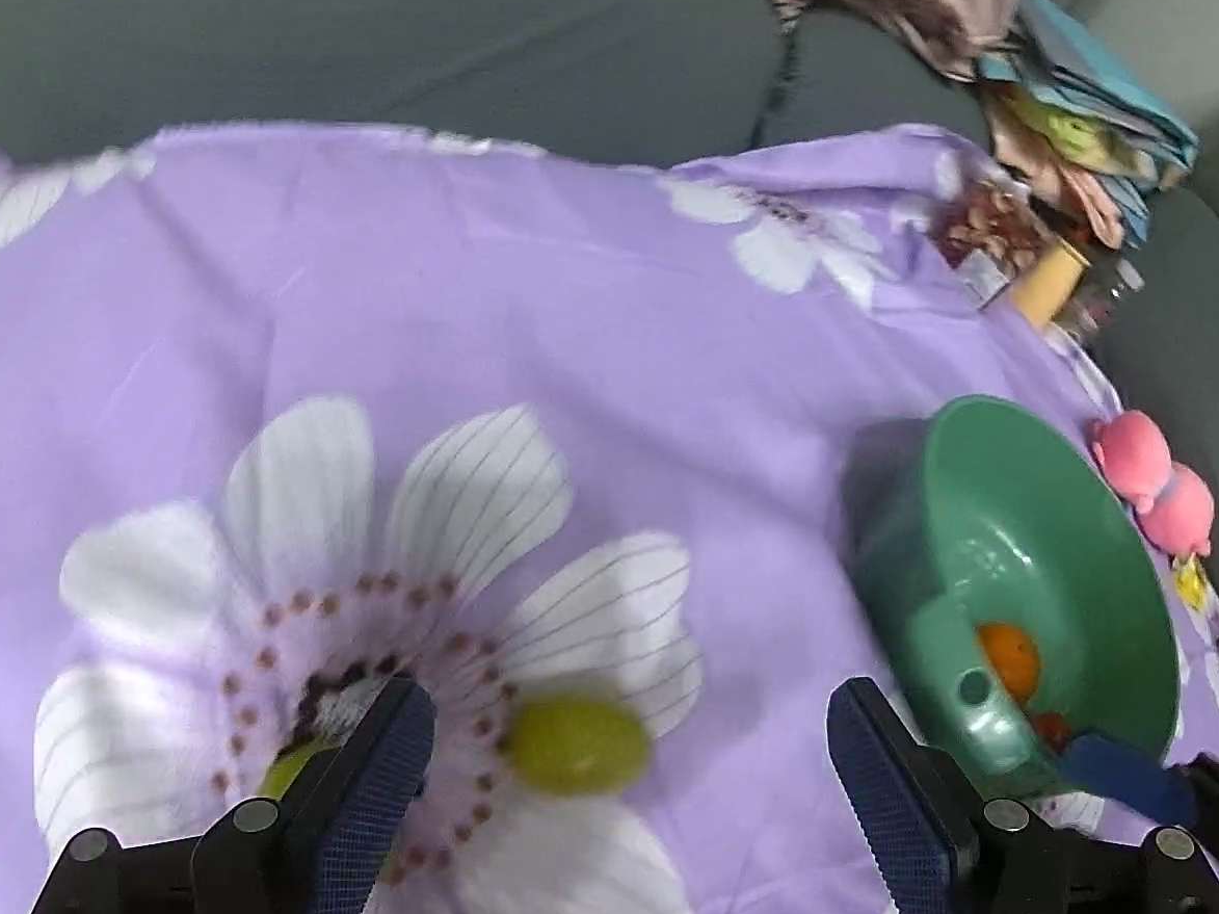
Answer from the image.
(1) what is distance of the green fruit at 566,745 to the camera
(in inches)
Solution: 7.1 in from the camera.
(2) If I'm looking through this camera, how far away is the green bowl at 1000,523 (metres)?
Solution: 0.337 m from the camera.
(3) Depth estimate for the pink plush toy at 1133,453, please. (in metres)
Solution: 0.486 m or so.
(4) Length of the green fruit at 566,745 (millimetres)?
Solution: Probably 46 mm.
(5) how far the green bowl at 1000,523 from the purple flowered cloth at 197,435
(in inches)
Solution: approx 15.9 in
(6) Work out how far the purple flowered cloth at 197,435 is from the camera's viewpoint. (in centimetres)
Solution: Around 19.3 cm.
